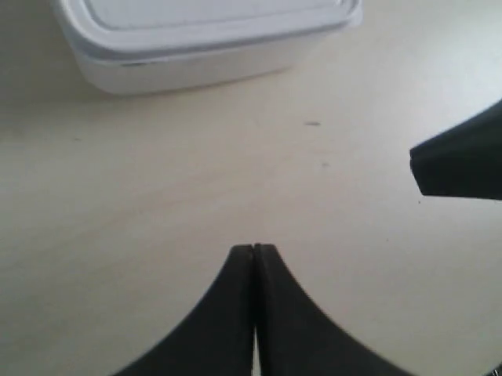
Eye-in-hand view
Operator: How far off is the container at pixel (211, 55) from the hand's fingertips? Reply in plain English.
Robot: The gap between the jaw tips and the container at pixel (211, 55) is about 142 millimeters.
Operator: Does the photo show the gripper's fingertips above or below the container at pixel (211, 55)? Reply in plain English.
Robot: The gripper's fingertips appear below the container at pixel (211, 55) in the photo.
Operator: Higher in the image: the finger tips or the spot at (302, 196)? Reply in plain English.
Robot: The spot at (302, 196) is higher in the image.
